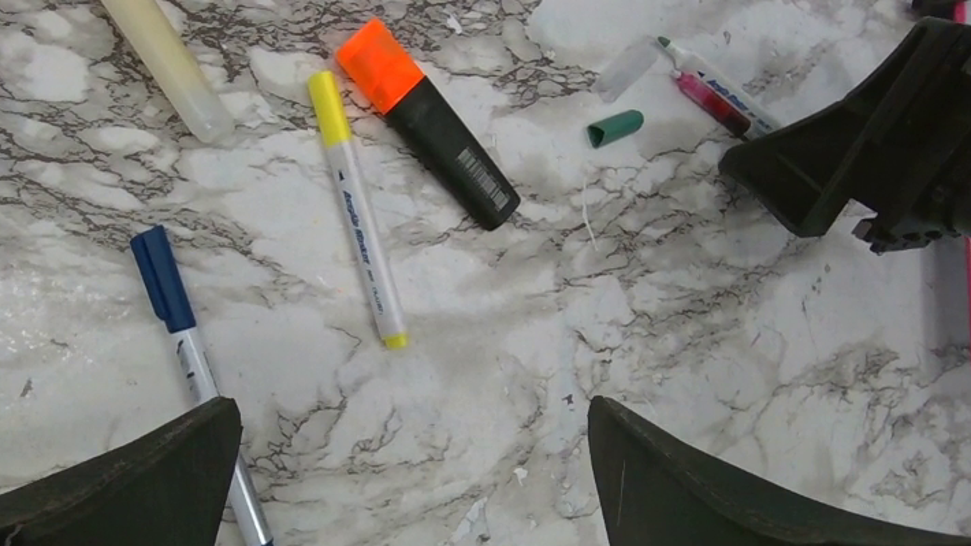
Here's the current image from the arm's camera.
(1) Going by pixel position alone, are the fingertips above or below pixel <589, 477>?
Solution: above
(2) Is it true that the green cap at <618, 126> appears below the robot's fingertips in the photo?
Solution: no
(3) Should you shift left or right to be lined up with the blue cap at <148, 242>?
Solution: left
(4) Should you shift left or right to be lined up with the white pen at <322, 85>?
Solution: left
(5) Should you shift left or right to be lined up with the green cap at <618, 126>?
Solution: right
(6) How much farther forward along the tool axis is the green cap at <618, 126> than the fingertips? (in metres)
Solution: 0.203
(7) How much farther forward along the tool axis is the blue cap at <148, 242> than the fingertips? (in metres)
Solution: 0.090
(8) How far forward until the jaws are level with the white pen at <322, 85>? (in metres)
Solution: 0.160
